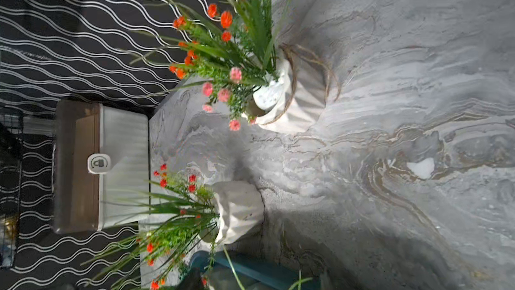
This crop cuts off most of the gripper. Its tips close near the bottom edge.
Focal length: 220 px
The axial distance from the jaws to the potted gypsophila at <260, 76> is seventeen centimetres.
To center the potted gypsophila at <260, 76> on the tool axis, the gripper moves one centimetre left and six centimetres up.
